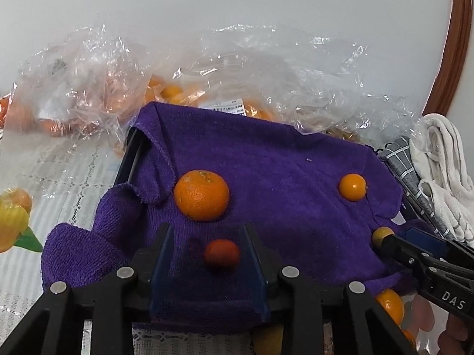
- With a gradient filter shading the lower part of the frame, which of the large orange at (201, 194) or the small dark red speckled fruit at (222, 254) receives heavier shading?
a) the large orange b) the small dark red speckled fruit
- b) the small dark red speckled fruit
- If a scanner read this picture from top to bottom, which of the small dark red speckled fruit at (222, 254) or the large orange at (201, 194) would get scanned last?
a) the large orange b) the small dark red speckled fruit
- b) the small dark red speckled fruit
